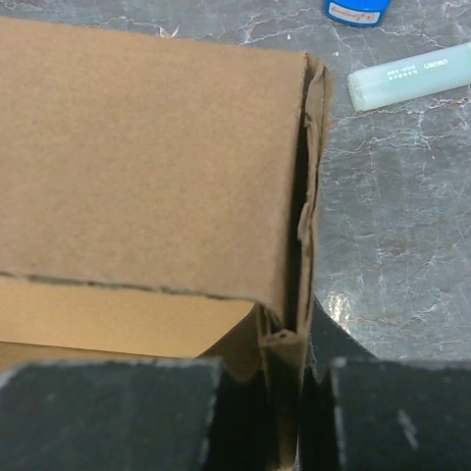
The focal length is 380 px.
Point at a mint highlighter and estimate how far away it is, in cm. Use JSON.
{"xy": [443, 67], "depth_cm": 21.7}
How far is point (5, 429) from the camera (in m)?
0.03
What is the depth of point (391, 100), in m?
0.22
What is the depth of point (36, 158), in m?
0.07
